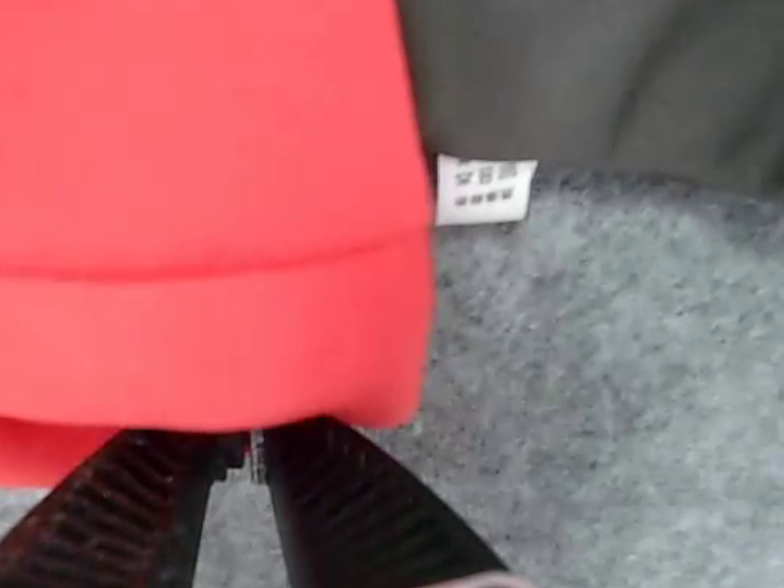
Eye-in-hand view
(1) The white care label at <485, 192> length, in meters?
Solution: It comes to about 0.015 meters.
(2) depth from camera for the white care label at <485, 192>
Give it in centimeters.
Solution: 11.2 centimeters or so.
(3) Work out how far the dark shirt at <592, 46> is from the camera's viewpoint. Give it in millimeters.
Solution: Somewhere near 99 millimeters.
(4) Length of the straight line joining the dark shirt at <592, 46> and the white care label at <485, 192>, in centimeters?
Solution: Around 2.6 centimeters.
